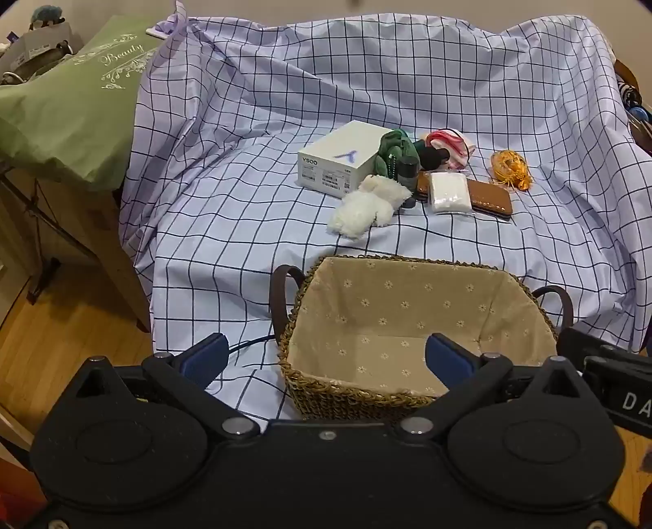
nearer the camera, the orange tasselled pouch at (509,167) or the white packet at (448,193):
The white packet.
the woven basket at (509,281) depth (from camera):
12 inches.
camera depth of the white box at (342,161):
15 inches.
the brown wallet at (489,200) depth value:
15 inches.
the white fluffy toy at (367,206) camera range:
14 inches.
distant one of the dark bottle at (410,169), the spot at pixel (277,401):
The dark bottle at (410,169).
the spot at pixel (336,60) distance to camera:
20 inches.
